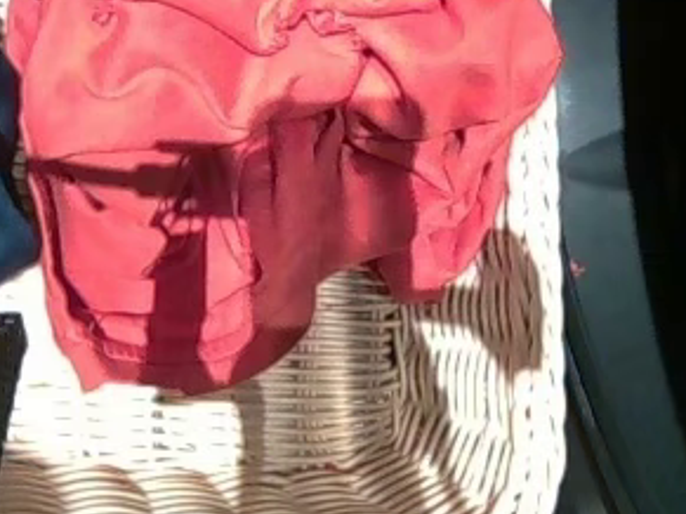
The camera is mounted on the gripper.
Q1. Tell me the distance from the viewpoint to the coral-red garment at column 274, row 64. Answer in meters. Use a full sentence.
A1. From where the picture was taken, the coral-red garment at column 274, row 64 is about 0.257 m away.

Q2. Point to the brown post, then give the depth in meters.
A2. I can't tell, because I don't see any brown post.

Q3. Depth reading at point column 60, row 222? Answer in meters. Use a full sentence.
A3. The estimated depth of point column 60, row 222 from the camera is 0.282 m.

